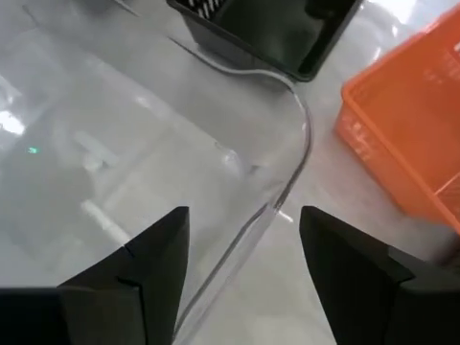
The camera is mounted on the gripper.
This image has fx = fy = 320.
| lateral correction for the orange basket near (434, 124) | right 0.16 m |
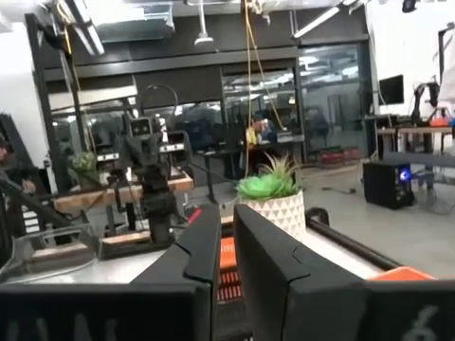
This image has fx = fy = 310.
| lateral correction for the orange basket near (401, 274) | right 0.25 m |
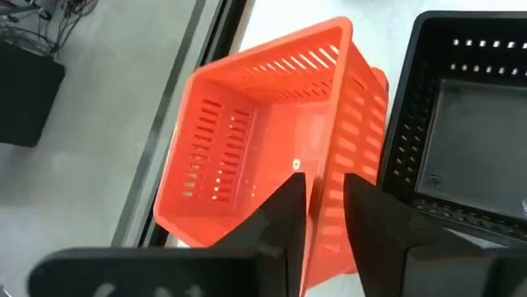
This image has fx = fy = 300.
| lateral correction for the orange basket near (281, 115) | left 0.02 m |
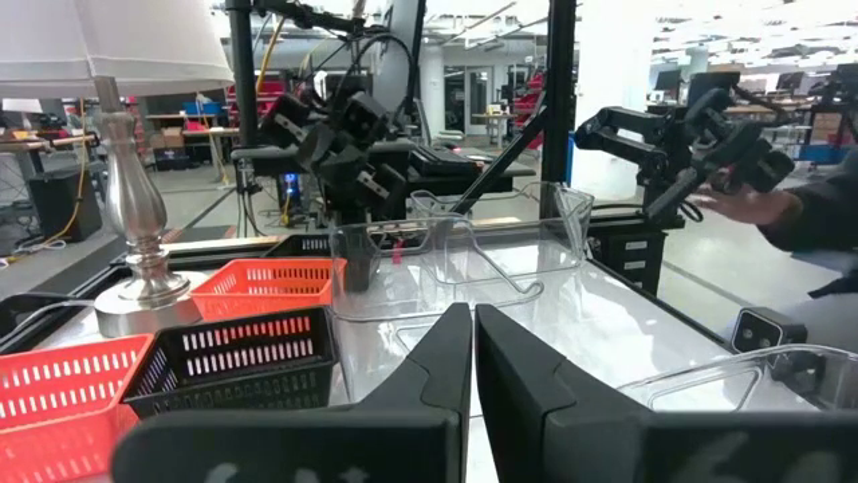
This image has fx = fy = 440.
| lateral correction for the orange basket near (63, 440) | left 0.25 m |
